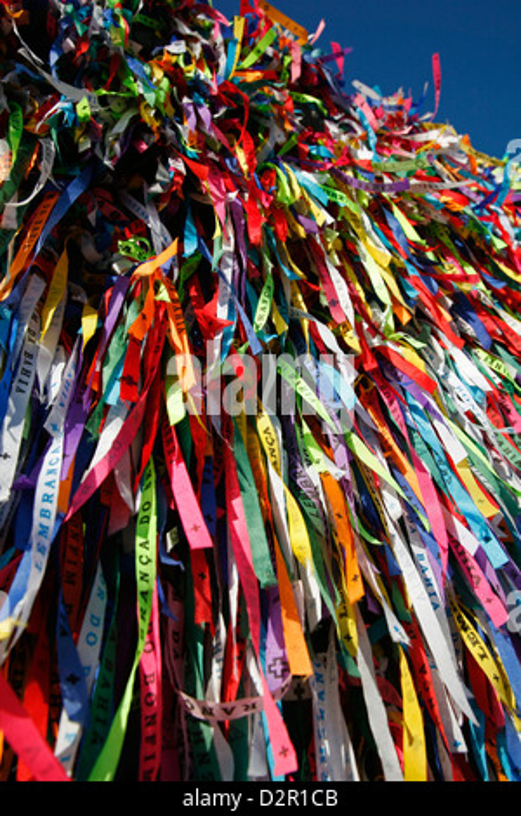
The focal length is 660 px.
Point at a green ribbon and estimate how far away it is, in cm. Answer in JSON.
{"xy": [145, 613], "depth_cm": 39.9}
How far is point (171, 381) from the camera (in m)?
0.471
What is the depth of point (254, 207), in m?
0.557
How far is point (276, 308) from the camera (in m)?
0.559
